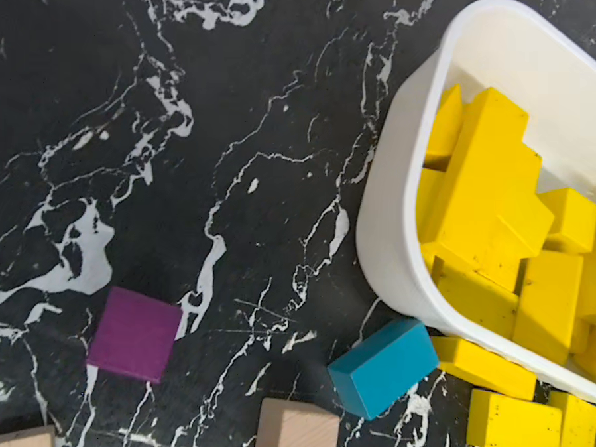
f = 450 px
### what is distance of the spot at pixel (275, 208) to the camera
approx. 0.236 m

### What is the distance between the camera and the spot at pixel (140, 154)?
approx. 0.213 m

### What's the length of the vector from the spot at pixel (276, 170) to the spot at pixel (96, 412)?
approx. 0.138 m

### Report the point-to-point distance between the spot at pixel (275, 208) and the spot at pixel (488, 438).
approx. 0.171 m

### Let me check the distance from the spot at pixel (33, 182) to the spot at pixel (576, 243).
approx. 0.301 m

